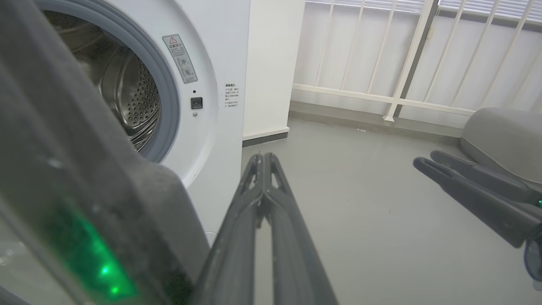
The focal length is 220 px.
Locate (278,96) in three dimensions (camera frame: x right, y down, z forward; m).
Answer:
(0.044, -0.324, 1.274)

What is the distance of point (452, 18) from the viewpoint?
1327 millimetres

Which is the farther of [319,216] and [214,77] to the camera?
[319,216]

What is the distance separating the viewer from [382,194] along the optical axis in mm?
1041

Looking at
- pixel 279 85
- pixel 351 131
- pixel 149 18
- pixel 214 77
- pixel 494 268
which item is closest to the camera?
pixel 149 18

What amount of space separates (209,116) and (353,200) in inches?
30.56

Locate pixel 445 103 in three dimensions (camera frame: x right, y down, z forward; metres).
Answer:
(1.282, -0.361, 1.600)

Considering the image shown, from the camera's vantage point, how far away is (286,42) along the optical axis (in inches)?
45.15

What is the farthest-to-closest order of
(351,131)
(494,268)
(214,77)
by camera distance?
(351,131), (494,268), (214,77)

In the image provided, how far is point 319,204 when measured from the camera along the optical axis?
3.088ft

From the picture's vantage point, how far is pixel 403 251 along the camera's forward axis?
0.775 m

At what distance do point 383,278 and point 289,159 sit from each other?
2.242 feet

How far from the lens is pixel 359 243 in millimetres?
786

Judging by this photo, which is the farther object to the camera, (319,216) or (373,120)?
(373,120)

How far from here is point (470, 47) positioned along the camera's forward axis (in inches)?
54.16

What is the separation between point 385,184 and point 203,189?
3.081ft

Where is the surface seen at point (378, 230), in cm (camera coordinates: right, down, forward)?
(40.7, 29.7, 84.6)

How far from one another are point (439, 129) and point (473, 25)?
0.710 m

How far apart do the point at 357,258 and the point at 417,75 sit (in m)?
1.444

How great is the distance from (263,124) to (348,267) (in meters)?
0.840

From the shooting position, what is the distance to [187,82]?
1.313 ft

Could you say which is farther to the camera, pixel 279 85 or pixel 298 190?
pixel 279 85

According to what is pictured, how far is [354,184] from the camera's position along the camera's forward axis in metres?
1.090
